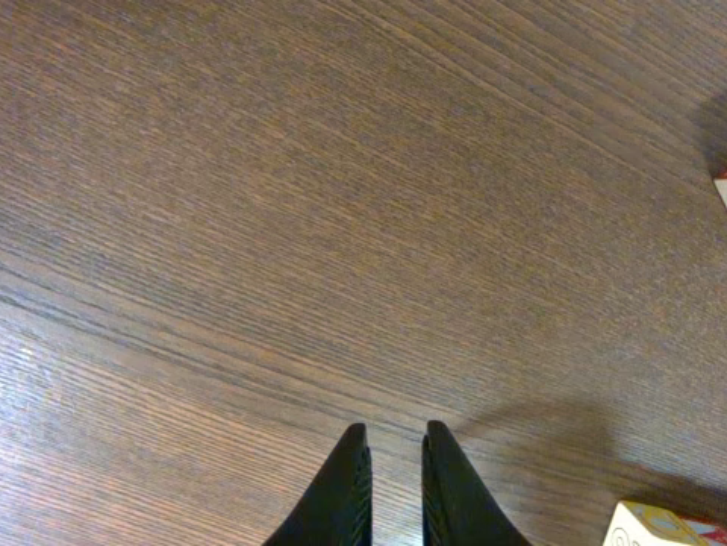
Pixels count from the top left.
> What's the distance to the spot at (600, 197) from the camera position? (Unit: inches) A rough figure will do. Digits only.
8
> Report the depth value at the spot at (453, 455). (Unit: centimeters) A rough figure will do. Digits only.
8
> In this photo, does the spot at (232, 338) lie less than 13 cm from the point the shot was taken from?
no
